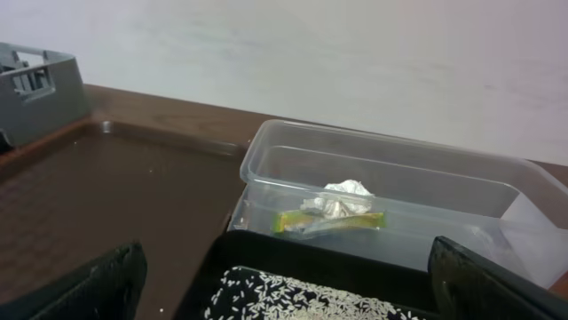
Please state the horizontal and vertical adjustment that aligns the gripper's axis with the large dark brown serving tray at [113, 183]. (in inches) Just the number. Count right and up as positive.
(-8.6, -4.4)
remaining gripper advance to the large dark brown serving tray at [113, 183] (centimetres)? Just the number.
24.9
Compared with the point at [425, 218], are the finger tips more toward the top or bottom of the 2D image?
bottom
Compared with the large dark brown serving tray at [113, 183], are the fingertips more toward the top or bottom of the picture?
bottom
